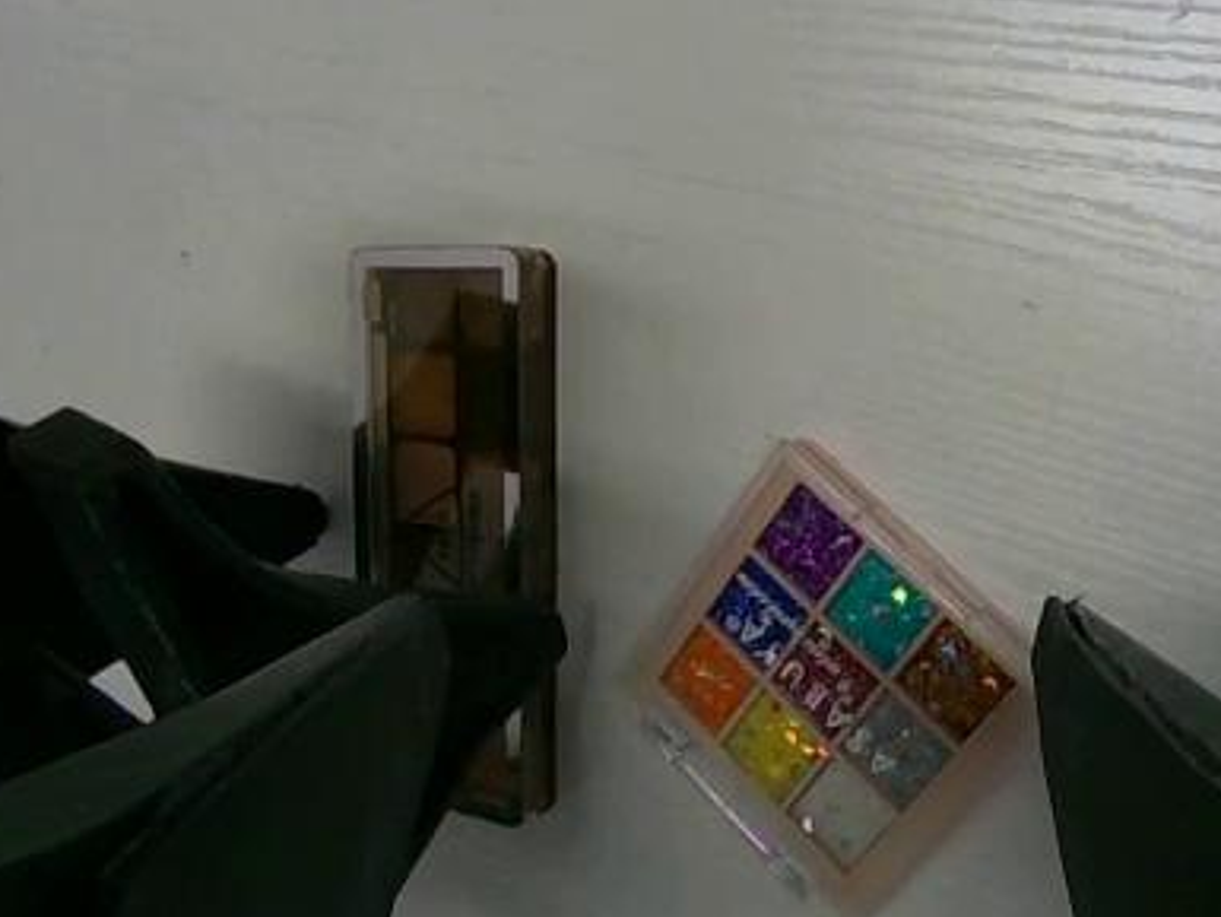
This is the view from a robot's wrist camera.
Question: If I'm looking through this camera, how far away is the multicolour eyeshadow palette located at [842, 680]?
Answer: 240 millimeters

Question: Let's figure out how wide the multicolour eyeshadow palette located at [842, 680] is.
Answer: 71 millimeters

